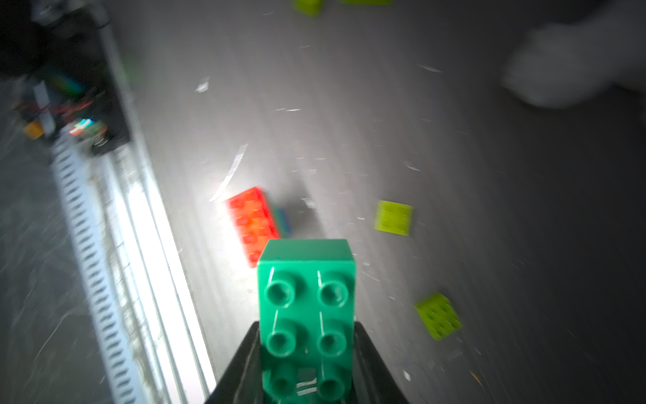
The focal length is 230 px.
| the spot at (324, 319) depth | 70 millimetres |
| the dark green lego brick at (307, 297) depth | 69 millimetres |
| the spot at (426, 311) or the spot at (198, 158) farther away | the spot at (198, 158) |
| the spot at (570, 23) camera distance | 265 millimetres |
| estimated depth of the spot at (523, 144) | 259 millimetres |
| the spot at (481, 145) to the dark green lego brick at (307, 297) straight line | 292 millimetres |
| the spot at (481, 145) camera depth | 264 millimetres |
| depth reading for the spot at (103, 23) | 333 millimetres |
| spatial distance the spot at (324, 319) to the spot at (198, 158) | 292 millimetres |
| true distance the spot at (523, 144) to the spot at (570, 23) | 146 millimetres |
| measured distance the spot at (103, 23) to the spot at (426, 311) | 563 millimetres |
